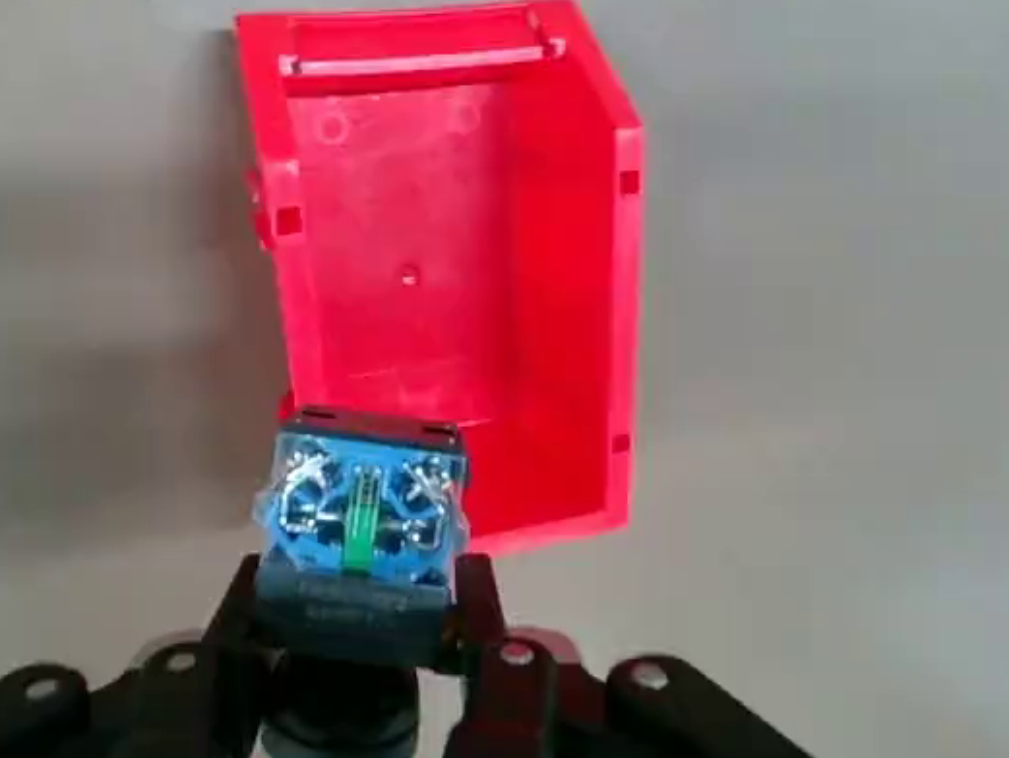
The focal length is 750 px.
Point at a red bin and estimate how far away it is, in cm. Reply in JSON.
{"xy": [446, 181], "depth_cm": 28.2}
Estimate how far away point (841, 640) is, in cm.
42.5
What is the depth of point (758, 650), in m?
0.410
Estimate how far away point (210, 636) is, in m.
0.117
